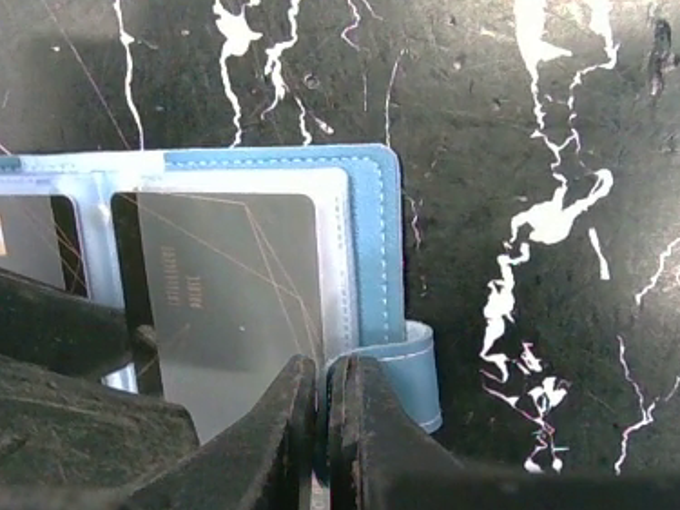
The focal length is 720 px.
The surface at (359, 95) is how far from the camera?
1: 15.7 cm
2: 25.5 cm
1
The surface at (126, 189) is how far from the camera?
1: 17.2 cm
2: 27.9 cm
1
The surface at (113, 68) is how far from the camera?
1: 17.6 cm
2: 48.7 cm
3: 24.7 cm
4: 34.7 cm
1
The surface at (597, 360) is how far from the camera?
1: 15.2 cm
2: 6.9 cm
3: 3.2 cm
1
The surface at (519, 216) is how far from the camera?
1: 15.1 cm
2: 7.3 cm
1
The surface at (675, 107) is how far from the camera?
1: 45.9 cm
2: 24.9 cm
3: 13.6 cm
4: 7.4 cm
3
